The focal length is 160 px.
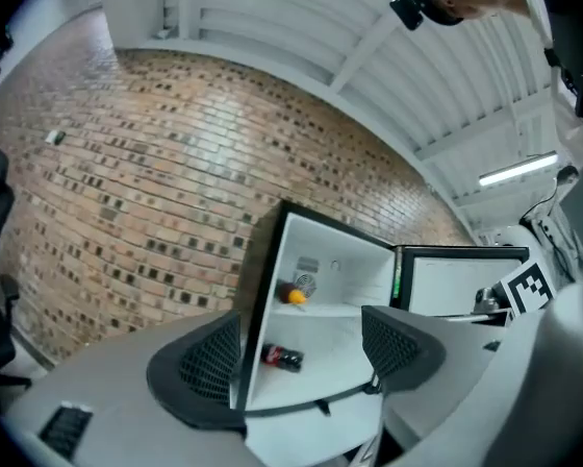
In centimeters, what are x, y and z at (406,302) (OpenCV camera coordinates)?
(33.0, 20.4, 36.9)

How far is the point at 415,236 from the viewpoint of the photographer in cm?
134.8

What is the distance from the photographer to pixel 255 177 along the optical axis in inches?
31.92

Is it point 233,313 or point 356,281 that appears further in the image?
point 356,281

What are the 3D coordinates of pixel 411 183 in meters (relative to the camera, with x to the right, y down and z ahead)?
(1.373, -0.570, 1.474)

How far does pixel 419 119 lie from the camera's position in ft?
4.261

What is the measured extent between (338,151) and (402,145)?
4.035 feet

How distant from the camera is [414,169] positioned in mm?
1584

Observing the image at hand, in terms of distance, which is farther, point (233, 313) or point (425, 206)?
point (425, 206)

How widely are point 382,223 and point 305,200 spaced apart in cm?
70.6

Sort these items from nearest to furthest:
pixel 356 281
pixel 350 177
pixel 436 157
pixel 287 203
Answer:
pixel 287 203 → pixel 356 281 → pixel 350 177 → pixel 436 157

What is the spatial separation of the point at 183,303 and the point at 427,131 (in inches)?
112.64

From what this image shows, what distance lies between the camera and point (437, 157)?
148.5 centimetres

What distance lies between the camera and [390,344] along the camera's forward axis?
5.7 cm

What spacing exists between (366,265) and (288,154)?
2.510 ft

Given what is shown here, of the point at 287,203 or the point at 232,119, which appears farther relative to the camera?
the point at 232,119

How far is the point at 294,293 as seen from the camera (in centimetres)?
36.4

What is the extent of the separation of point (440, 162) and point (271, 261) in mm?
2927

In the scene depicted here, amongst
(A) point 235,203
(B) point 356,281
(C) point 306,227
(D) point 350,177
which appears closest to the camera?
(C) point 306,227

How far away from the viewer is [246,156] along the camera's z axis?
805mm

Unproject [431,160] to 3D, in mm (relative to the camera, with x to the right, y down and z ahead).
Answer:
(1891, -1004, 1560)

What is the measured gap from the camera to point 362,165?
115.6cm

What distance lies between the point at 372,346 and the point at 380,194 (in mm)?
1377
